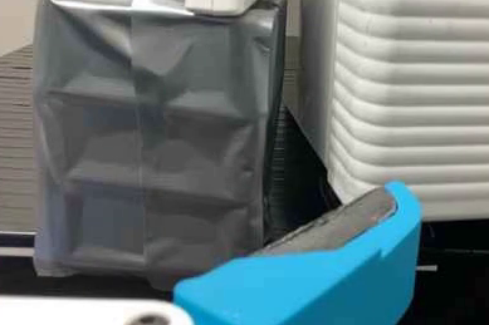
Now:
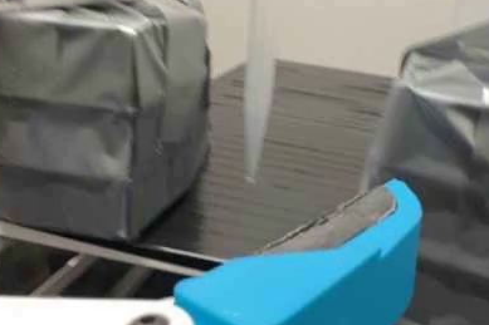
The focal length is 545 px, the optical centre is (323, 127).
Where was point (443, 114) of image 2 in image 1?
[92, 25]
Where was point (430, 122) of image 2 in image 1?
[85, 36]
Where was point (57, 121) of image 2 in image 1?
out of view
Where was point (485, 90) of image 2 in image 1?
out of view
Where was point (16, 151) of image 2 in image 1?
out of view
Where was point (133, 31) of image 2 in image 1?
out of view
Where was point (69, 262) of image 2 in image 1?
out of view
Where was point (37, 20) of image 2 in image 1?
out of view
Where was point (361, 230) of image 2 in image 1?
on the gripper
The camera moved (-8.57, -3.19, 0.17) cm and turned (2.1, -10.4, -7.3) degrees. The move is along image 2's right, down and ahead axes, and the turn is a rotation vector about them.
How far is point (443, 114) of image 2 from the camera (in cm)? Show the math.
Same point in image 1: (92, 25)
Lens distortion: small
Corrected for the turn = (92, 25) rotated by (-2.1, 10.4, 7.3) degrees = (215, 30)
Parallax in x = 215 - 443 = -228 px
Pixels from centre = 215 - 323 = -108 px
Depth = (focal length * move right - pixels from centre * move ahead) / parallax = (545 * (-8.57) - (-108) * 0.17) / (-228) = (-4670.65 - (-18.36)) / (-228) = -4652.29 / (-228) = 20.4 cm
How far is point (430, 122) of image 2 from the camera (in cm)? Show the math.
Same point in image 1: (85, 36)
Lens distortion: small
Corrected for the turn = (85, 36) rotated by (-2.1, 10.4, 7.3) degrees = (207, 39)
Parallax in x = 207 - 430 = -223 px
Pixels from centre = 207 - 323 = -116 px
Depth = (focal length * move right - pixels from centre * move ahead) / parallax = (545 * (-8.57) - (-116) * 0.17) / (-223) = (-4670.65 - (-19.72)) / (-223) = -4650.93 / (-223) = 20.9 cm
